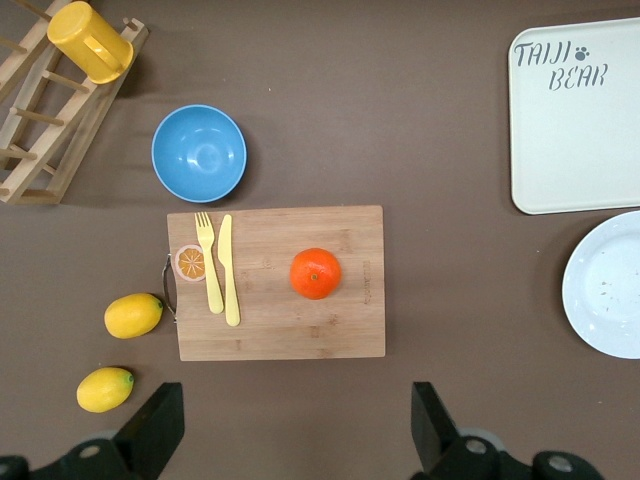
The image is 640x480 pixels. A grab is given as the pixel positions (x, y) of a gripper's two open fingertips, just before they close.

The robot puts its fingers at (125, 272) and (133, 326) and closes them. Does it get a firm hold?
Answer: No

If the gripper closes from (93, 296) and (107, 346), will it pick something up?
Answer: No

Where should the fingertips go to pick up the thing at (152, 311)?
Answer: [[130, 288], [144, 338]]

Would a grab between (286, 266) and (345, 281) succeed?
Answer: Yes

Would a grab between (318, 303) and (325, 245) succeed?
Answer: Yes

